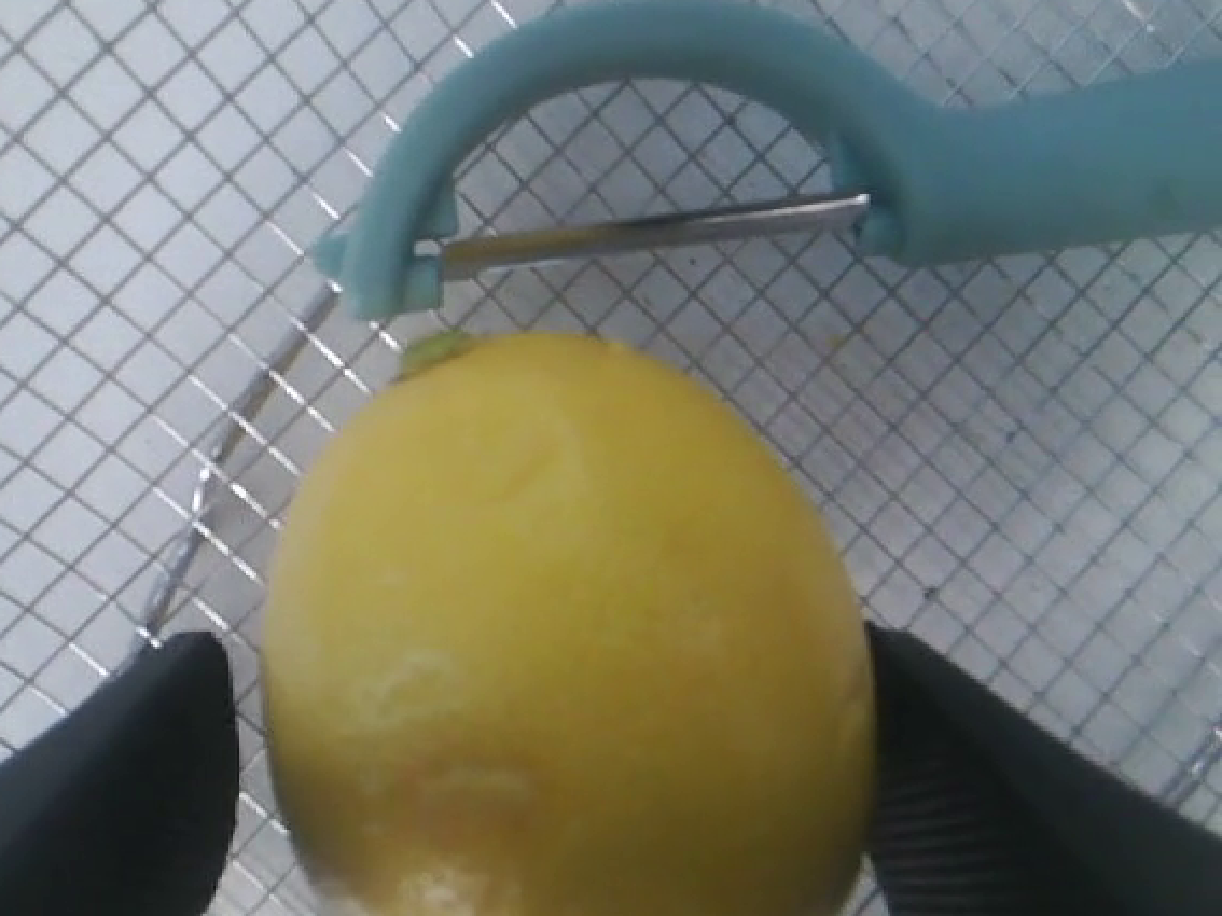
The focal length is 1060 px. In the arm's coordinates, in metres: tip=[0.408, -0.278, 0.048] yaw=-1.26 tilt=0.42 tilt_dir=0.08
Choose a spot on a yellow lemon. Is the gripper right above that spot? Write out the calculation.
Yellow lemon: at (567, 664)
Going straight down, the gripper lands at: (543, 707)
Offset right in the picture ≈ -0.003 m
Offset up in the picture ≈ 0.010 m
Picture right, in the arm's axes = (cos(yaw), sin(yaw)) = (cos(-1.26), sin(-1.26)) = (0.306, -0.952)
Picture up, in the arm's axes = (-sin(yaw), cos(yaw)) = (0.952, 0.306)
Move = offset right × picture right + offset up × picture up = -0.003 × (0.306, -0.952) + 0.010 × (0.952, 0.306) = (0.009, 0.006) m
New position = tip + move = (0.408, -0.278) + (0.009, 0.006) = (0.417, -0.272) m
Distance to move = √(0.009² + 0.006²) = 0.011 m
Lined up (within 0.02 m)? 0.011 < 0.02, so yes
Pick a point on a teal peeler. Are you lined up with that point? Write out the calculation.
Teal peeler: at (876, 136)
Going straight down, the gripper lands at: (543, 707)
Offset right in the picture ≈ 0.036 m
Offset up in the picture ≈ 0.064 m
Picture right, in the arm's axes = (cos(yaw), sin(yaw)) = (cos(-1.26), sin(-1.26)) = (0.306, -0.952)
Picture up, in the arm's axes = (-sin(yaw), cos(yaw)) = (0.952, 0.306)
Move = offset right × picture right + offset up × picture up = 0.036 × (0.306, -0.952) + 0.064 × (0.952, 0.306) = (0.072, -0.015) m
New position = tip + move = (0.408, -0.278) + (0.072, -0.015) = (0.480, -0.293) m
Distance to move = √(0.072² + (-0.015)²) = 0.074 m
Lined up (within 0.02 m)? 0.074 ≥ 0.02, so no
